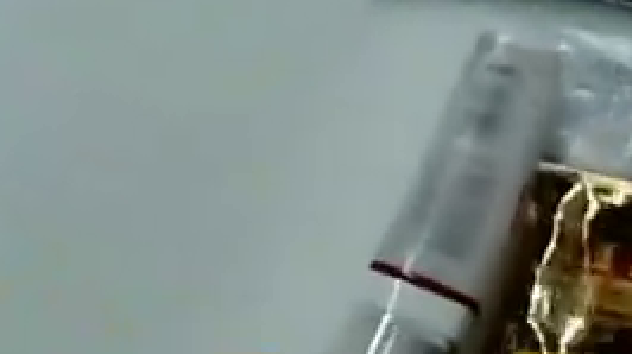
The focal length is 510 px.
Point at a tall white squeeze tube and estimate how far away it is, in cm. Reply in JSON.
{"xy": [431, 276], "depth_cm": 11.3}
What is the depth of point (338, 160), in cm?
16.3
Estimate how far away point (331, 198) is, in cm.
15.7
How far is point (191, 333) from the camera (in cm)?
13.8
